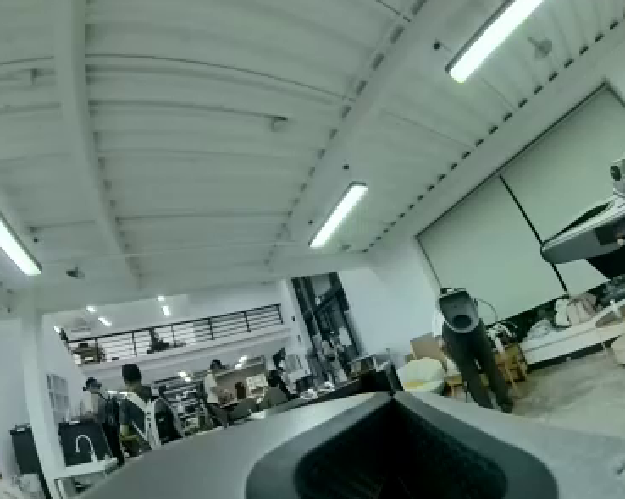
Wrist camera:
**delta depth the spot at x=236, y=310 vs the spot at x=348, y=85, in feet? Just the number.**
12.0

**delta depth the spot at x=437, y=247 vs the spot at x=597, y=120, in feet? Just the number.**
7.3

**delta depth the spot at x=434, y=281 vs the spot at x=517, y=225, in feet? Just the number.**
4.0

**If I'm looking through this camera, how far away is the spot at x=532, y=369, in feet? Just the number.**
7.8

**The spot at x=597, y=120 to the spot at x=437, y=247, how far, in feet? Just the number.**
9.8

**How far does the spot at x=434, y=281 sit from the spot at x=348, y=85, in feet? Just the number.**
10.8

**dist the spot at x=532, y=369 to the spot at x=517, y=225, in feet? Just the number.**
6.8

